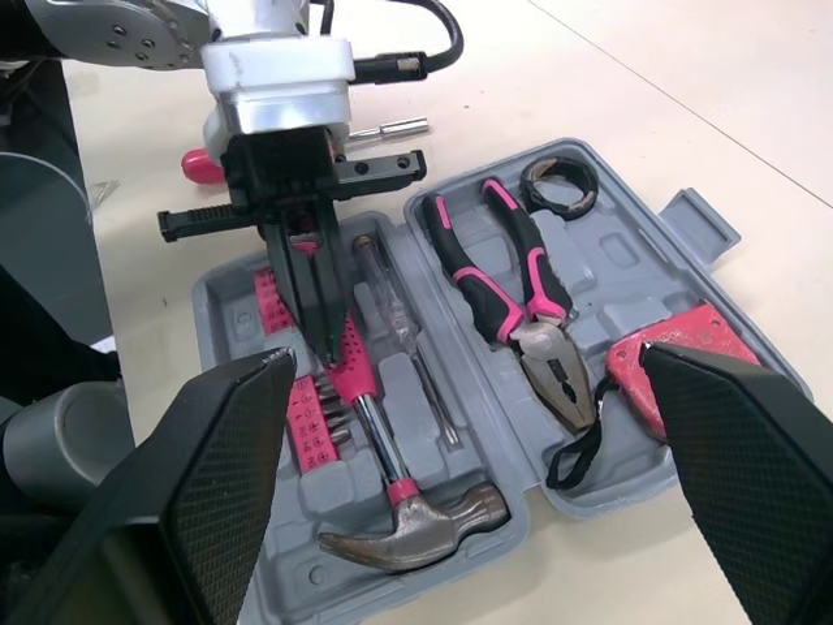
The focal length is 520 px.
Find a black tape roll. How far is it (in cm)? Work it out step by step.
Pixel: (577, 172)
Endpoints: (522, 178), (596, 195)
Size in pixels = sqrt((596 - 522)^2 + (195 - 178)^2) = 76 px
Real size: about 4.3 cm
Depth = focal length * real size / size in pixels = 520 * 4.3 / 76 = 29.4 cm
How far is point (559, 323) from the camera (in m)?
0.249
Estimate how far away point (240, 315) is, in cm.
29.0
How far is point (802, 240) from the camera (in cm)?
27.6
